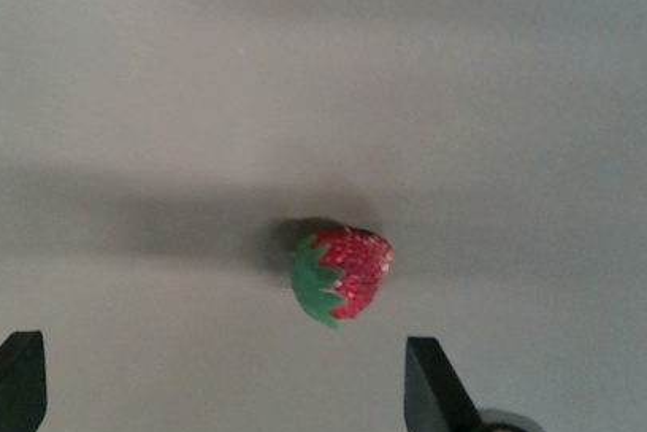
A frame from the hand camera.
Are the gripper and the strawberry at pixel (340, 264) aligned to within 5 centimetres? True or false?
true
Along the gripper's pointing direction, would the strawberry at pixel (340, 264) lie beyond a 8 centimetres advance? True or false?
false
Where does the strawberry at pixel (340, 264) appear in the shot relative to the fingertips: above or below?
above
